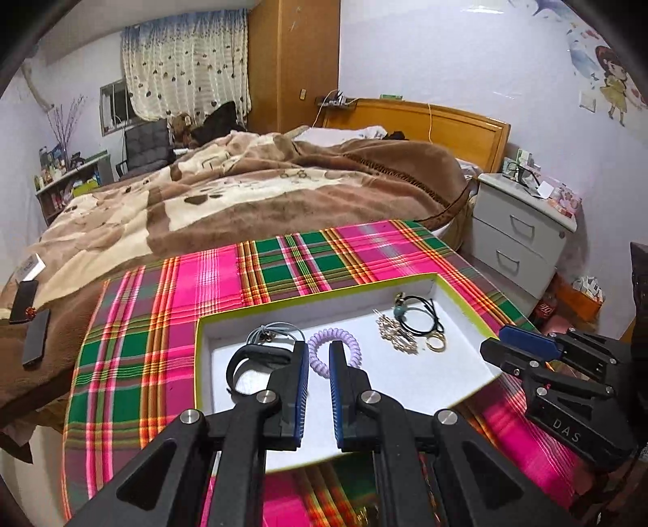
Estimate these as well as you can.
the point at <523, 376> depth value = 0.108m.
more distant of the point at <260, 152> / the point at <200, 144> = The point at <200, 144>.
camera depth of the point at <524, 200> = 0.578m.
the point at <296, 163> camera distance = 1.068m.
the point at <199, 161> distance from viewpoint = 1.034m.
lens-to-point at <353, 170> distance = 0.925m.
